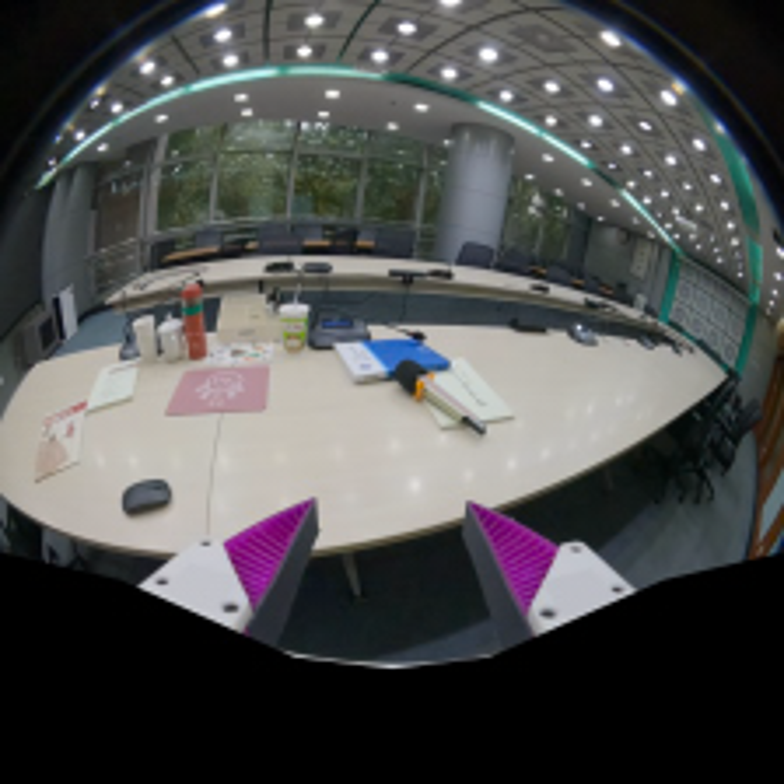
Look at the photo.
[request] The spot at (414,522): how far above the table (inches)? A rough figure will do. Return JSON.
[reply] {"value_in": 0}
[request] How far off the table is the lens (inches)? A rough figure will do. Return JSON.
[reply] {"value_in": 16}
